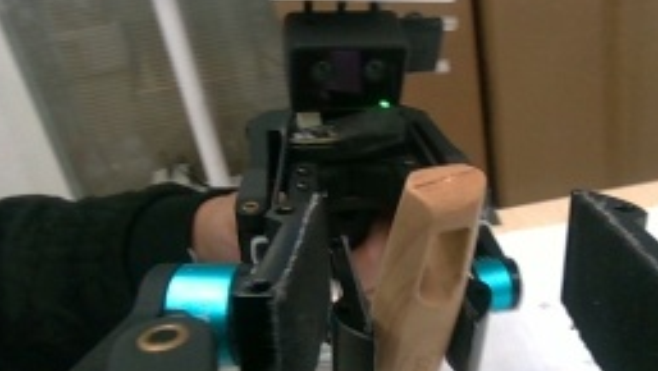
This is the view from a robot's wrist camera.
Operator: Work out how far the point at (98, 34) is from the point at (462, 31). (Unit: metres)
Robot: 1.55 meters
Operator: Camera distance of the point at (98, 34) (metres)?
Robot: 2.47 meters
Operator: between the point at (175, 24) and the point at (147, 34) which is further from camera
Robot: the point at (147, 34)
